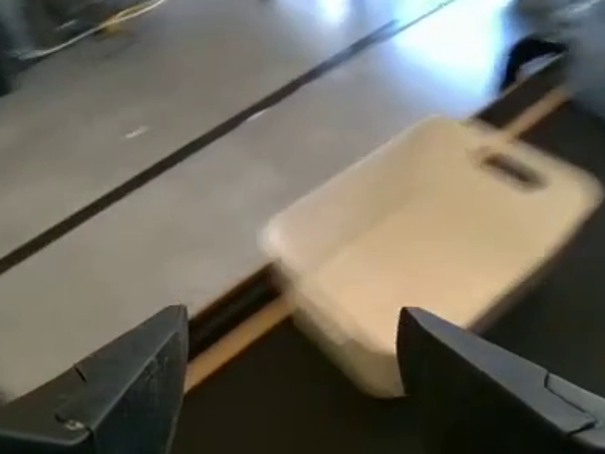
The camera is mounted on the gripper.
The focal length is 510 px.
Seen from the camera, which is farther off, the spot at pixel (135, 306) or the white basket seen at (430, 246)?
spot at pixel (135, 306)
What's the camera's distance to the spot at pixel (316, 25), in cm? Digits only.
246.0
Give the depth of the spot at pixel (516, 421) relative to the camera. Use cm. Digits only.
6.8
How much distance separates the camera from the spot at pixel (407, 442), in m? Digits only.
0.334
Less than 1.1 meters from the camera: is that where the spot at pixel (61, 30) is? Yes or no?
No
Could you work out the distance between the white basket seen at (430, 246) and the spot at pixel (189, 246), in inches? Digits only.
50.3
